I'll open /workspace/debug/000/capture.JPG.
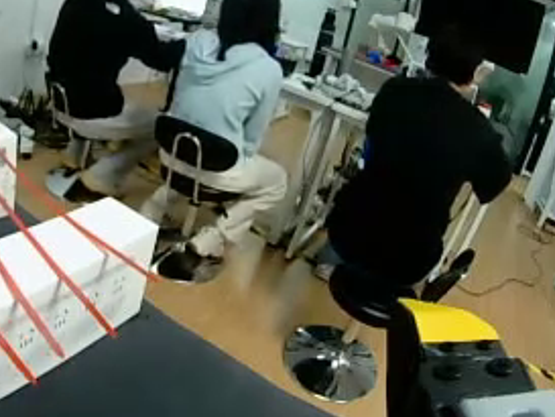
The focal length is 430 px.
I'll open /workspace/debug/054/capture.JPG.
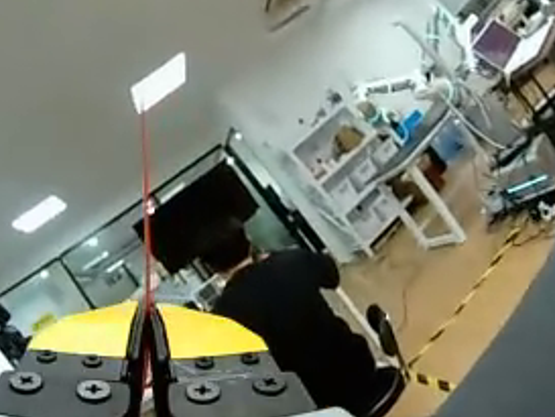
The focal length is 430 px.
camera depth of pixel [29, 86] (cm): 232
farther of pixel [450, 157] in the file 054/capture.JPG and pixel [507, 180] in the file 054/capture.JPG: pixel [450, 157] in the file 054/capture.JPG
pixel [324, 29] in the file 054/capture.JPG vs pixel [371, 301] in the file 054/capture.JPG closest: pixel [371, 301] in the file 054/capture.JPG
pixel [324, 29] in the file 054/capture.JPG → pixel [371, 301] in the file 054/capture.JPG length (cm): 352
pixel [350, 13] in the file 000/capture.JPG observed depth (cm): 553
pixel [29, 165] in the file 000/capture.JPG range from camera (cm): 196
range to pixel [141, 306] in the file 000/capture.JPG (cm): 42
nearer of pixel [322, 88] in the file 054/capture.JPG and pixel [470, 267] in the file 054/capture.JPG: pixel [470, 267] in the file 054/capture.JPG
